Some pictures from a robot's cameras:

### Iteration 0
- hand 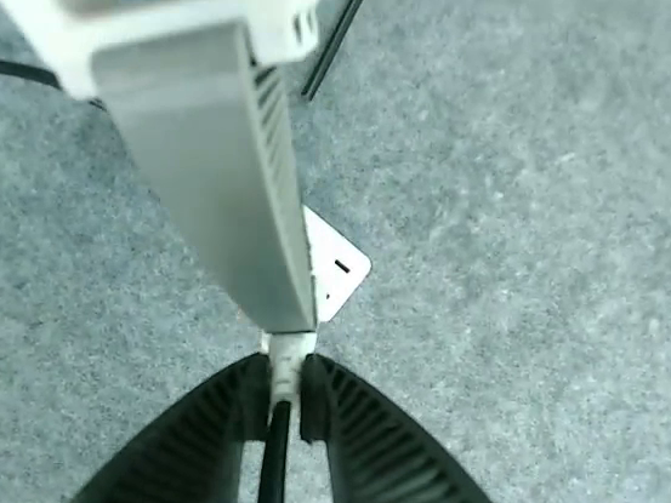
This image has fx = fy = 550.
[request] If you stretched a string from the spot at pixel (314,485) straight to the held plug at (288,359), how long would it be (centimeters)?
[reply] I get 10.6 cm.
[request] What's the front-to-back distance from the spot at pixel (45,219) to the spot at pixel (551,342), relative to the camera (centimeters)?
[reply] Approximately 3.4 cm.

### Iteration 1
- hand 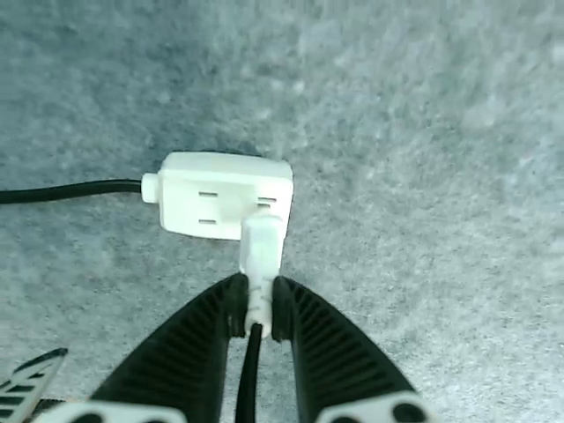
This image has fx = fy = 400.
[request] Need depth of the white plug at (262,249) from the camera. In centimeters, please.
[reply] Roughly 13.1 cm.
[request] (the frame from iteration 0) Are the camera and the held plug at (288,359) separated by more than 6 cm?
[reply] yes
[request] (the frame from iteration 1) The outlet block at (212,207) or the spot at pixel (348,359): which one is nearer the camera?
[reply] Closer: the spot at pixel (348,359)
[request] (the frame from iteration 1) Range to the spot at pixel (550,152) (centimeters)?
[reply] 15.9 cm.
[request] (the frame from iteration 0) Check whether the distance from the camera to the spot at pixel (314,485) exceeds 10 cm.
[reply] yes
